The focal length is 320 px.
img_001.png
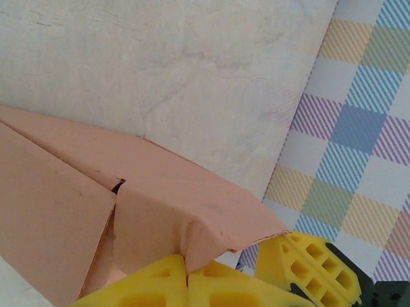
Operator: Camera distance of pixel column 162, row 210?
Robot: about 9.1 cm
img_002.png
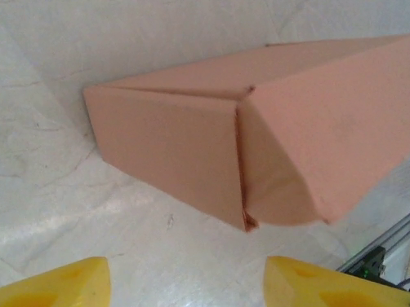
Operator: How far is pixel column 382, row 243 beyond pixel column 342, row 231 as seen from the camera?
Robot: about 13.5 cm
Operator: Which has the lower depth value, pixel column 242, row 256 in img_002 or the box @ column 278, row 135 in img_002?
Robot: the box @ column 278, row 135 in img_002
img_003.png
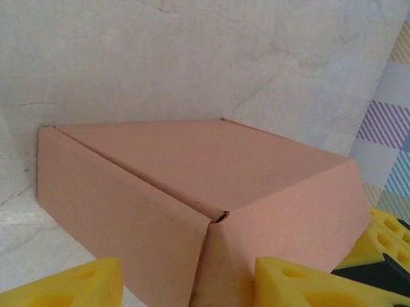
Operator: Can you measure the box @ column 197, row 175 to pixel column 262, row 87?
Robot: about 19.8 cm
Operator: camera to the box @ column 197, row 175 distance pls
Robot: about 11.5 cm
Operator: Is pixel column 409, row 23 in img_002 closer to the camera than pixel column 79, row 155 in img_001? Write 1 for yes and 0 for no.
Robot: 0
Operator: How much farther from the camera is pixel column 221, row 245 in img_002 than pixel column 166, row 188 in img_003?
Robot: 16.4 cm
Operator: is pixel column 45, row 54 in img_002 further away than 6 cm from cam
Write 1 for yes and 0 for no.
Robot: 1
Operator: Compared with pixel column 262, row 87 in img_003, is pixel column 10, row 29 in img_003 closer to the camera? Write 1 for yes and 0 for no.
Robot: 1
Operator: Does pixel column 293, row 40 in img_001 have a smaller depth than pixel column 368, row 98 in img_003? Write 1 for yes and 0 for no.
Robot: 1
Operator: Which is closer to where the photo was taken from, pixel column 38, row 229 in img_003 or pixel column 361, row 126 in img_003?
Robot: pixel column 38, row 229 in img_003
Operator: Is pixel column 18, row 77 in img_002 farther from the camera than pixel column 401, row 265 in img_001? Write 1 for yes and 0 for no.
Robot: 0
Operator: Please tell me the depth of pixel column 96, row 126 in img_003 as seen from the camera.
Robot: about 16.2 cm
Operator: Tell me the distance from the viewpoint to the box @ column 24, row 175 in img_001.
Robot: about 11.2 cm
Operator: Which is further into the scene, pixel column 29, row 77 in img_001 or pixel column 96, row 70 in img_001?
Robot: pixel column 96, row 70 in img_001
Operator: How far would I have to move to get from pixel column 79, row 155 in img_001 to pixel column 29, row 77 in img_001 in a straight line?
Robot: about 8.0 cm
